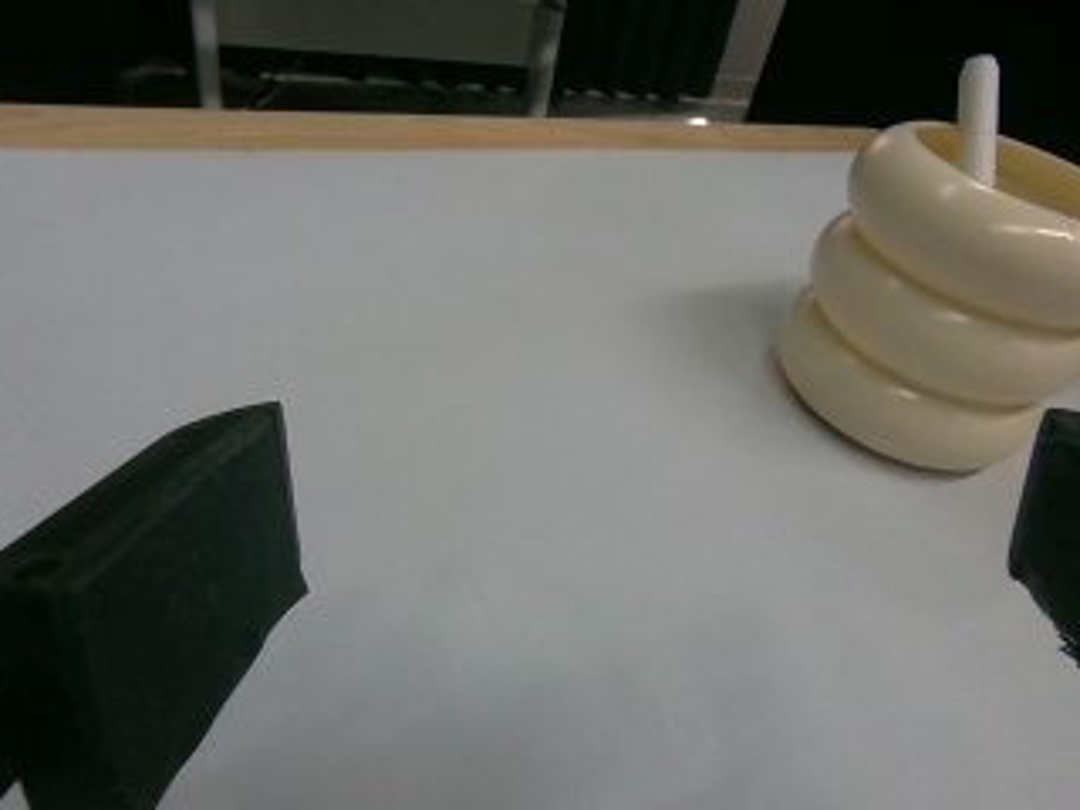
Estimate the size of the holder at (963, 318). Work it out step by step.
Real span ~ 13.0 cm
Edges: (823, 417), (1069, 166)
Span in the image = sqrt((1069 - 823)**2 + (417 - 166)**2) = 351 px
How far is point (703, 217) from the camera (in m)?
0.403
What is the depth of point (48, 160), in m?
0.300
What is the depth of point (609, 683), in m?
0.178
